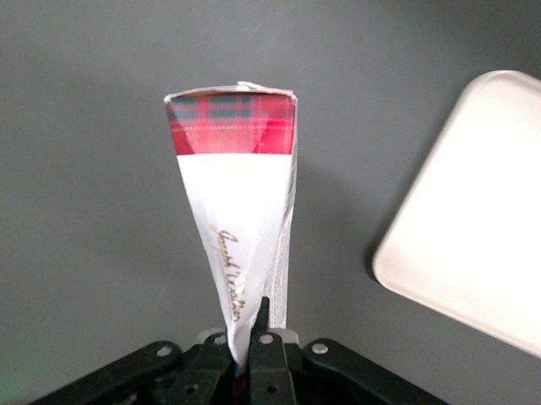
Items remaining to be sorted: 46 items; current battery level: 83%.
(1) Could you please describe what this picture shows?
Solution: The picture shows a black robotic gripper at a tapered white package with a red plaid band and gold lettering, with a pale, rounded-corner object to the right on a grey surface.
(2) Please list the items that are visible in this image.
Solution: A white package with a red plaid end, a black gripper, and a pale object with rounded corners are visible on a grey surface.
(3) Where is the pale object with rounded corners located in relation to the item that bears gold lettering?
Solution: To its right.
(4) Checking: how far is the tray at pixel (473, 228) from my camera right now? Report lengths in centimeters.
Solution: 37.5 cm
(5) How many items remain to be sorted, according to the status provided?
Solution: There are 46 items remaining to be sorted.
